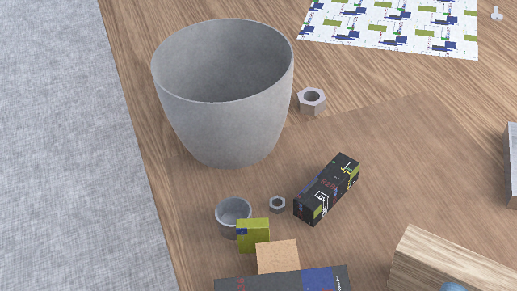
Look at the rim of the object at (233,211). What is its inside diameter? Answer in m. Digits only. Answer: 0.038
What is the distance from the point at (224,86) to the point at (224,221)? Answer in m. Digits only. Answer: 0.227
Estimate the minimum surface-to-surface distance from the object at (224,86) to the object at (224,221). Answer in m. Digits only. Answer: 0.058
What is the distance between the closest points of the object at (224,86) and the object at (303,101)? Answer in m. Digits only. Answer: 0.034
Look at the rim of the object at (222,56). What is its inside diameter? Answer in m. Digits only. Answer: 0.170
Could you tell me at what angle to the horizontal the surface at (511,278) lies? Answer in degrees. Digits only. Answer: 0
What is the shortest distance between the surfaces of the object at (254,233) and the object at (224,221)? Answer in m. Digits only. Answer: 0.005
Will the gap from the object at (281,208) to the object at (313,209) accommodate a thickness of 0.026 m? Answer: no
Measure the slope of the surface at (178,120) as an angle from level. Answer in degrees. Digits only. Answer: 84
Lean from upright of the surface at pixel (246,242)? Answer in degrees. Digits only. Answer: 0
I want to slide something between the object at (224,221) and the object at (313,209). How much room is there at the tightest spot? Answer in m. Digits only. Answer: 0.050
